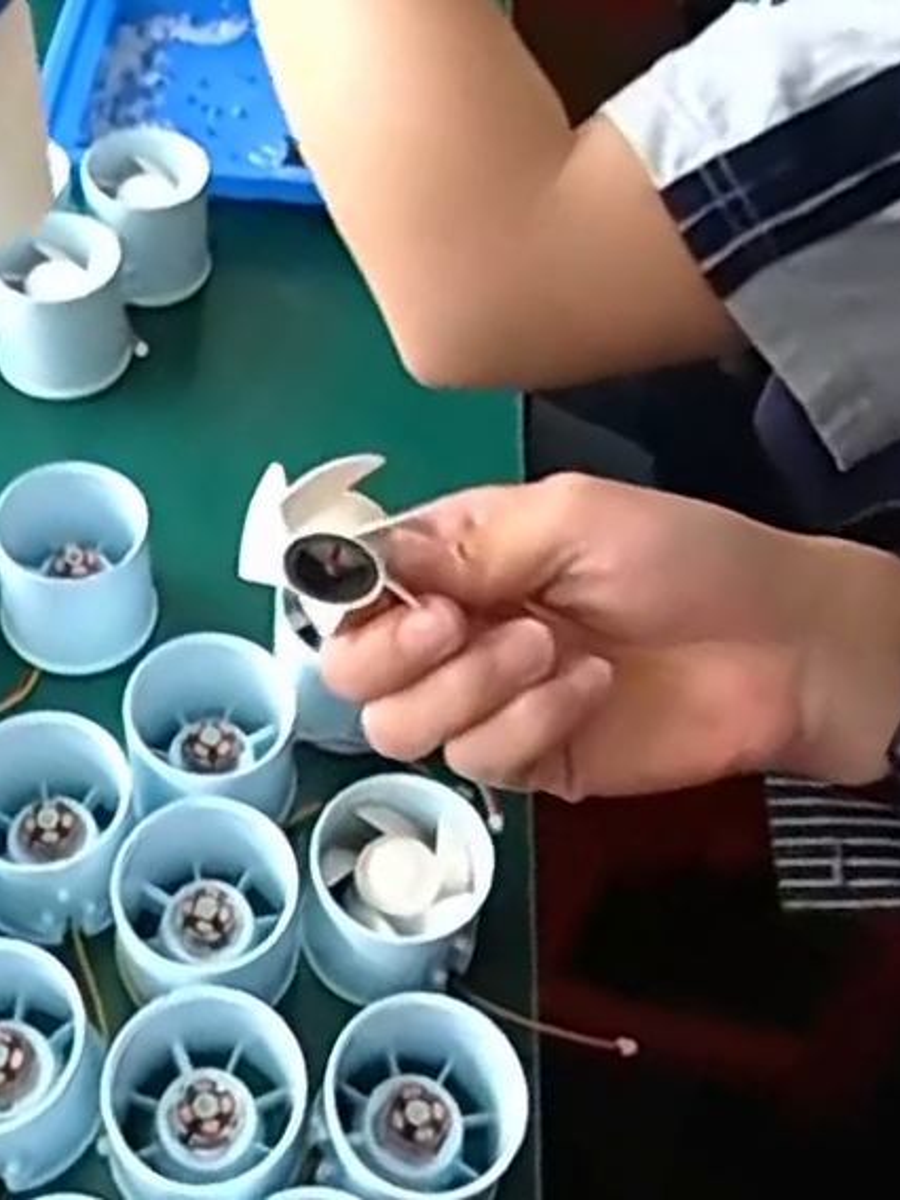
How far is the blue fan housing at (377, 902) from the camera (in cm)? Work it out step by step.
Edge pixels: (392, 773), (392, 996)
Actual span ≈ 6.6 cm
Apparent span = 996 - 773 = 223 px
Focal length ≈ 1330 px
Depth = focal length * actual span / apparent span = 1330 * 6.6 / 223 = 39.4 cm
